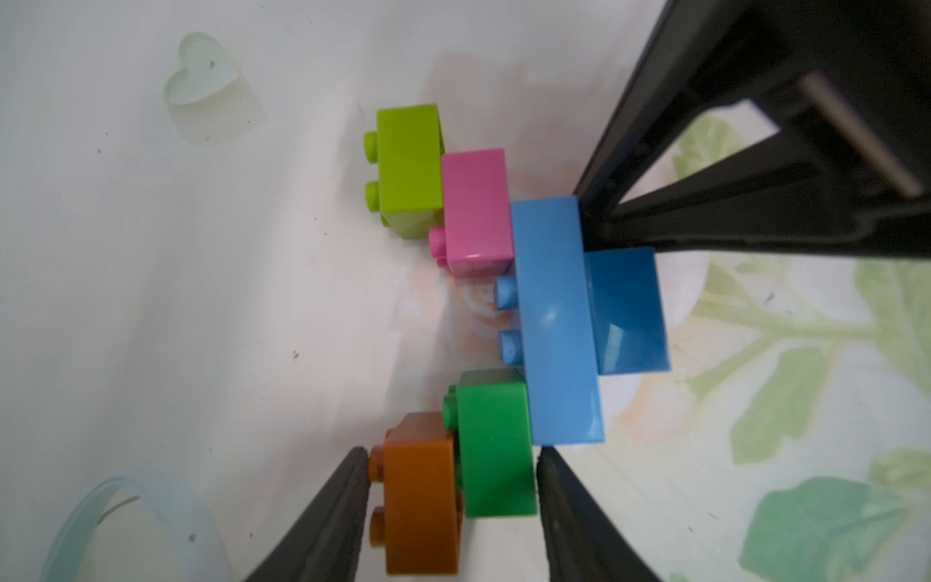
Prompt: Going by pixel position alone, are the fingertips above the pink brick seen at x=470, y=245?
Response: no

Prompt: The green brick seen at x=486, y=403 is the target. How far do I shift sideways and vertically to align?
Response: right: 0.9 cm; up: 1.7 cm

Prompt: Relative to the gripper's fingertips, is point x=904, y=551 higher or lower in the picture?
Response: lower

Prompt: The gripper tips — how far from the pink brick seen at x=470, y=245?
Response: 6.2 cm

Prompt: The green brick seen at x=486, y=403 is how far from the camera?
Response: 9.4 cm

